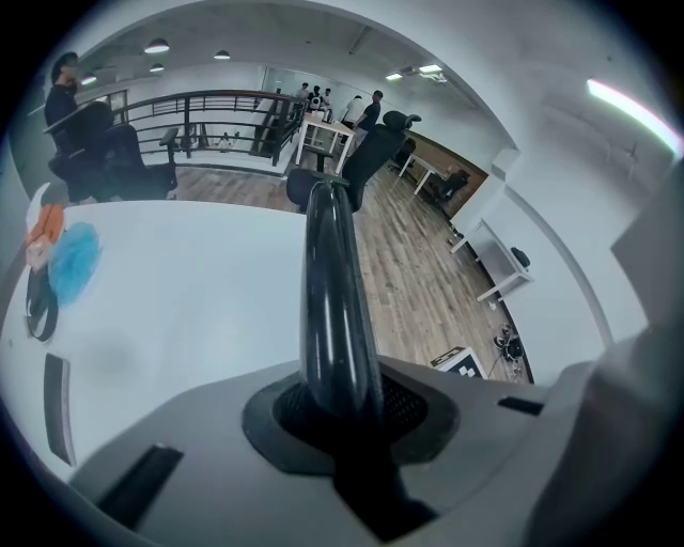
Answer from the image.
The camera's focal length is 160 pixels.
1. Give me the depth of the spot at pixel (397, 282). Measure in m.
approx. 1.57 meters
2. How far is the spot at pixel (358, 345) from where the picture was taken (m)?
approx. 0.07 meters
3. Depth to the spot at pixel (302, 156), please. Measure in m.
approx. 2.88 meters
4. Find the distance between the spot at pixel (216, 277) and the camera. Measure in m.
approx. 0.24 meters
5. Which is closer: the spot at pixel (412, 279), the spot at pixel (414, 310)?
the spot at pixel (414, 310)
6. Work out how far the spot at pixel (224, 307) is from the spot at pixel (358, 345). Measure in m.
approx. 0.24 meters
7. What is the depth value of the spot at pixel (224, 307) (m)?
approx. 0.22 meters
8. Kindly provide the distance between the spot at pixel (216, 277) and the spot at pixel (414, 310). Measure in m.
approx. 1.52 meters
